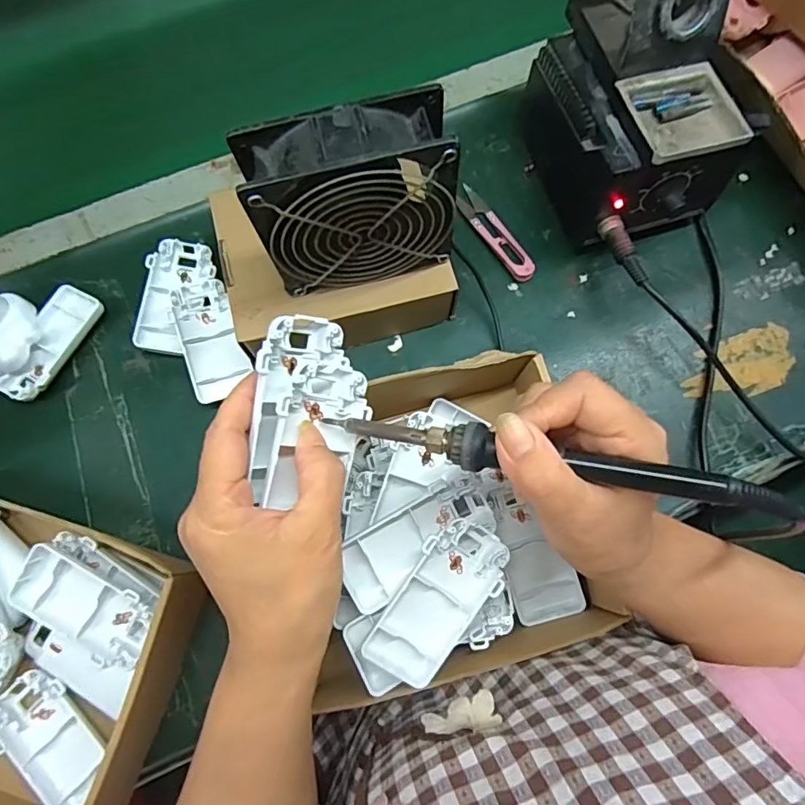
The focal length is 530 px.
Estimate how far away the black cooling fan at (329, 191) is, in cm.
32.8
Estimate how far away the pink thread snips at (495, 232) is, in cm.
44.9
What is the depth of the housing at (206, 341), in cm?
41.2
